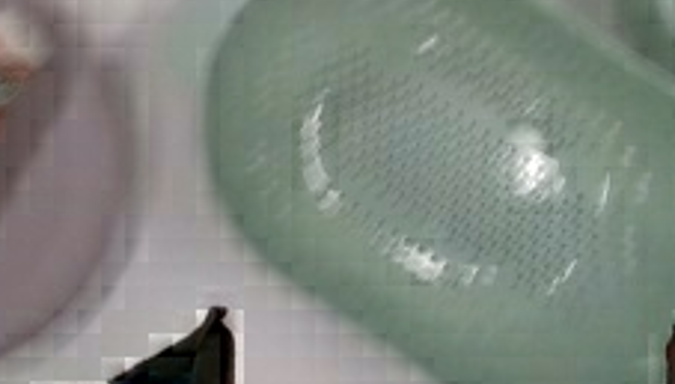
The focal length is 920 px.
What is the depth value of pixel 346,340 (inches)? A rough figure will do. 18
Find the distance between pixel 334,382 and the camera. Report lengths in inches. A rough figure will do. 18
Where along the depth axis is pixel 281,343, counting from the camera (inches)? A rough figure will do. 18
Give me the range from the camera to pixel 316,355. Report lengths in inches. A rough figure will do. 18
